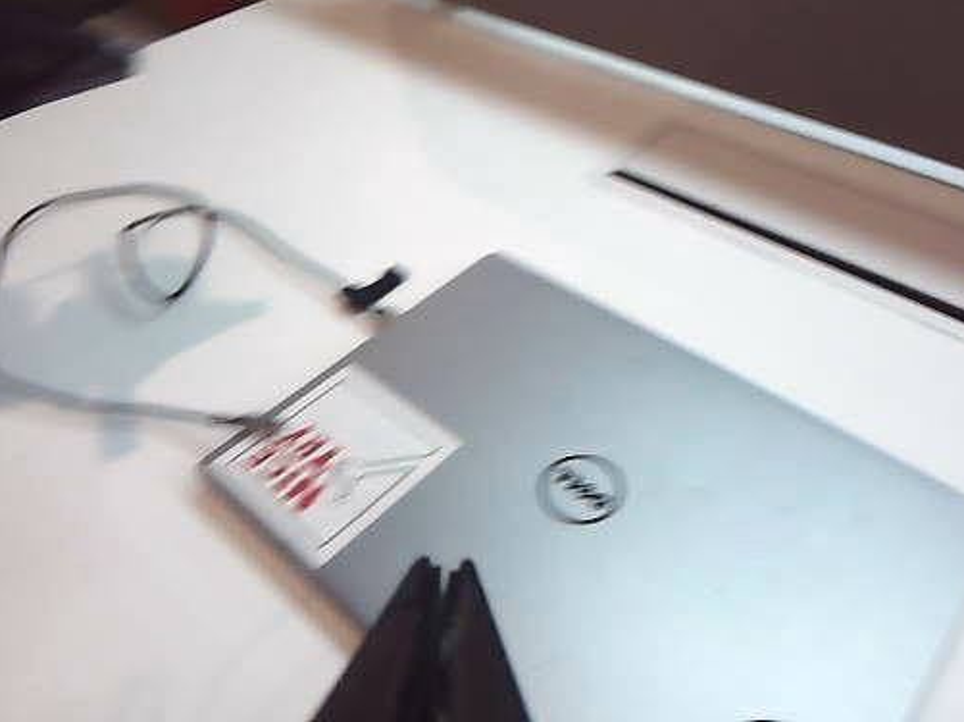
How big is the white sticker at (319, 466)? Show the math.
Physical size ~ 9.4 cm
Endpoints: (257, 520), (399, 398)
Apparent size = sqrt((399 - 257)**2 + (520 - 398)**2) = 187 px
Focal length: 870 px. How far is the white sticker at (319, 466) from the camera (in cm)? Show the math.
Distance from the camera = focal length * physical size / apparent size = 870 * 9.4 / 187 = 43.7 cm
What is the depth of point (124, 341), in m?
0.547
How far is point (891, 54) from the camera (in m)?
0.613
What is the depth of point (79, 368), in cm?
52.9
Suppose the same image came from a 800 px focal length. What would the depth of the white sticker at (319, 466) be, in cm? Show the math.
Distance from the camera = focal length * physical size / apparent size = 800 * 9.4 / 187 = 40.2 cm
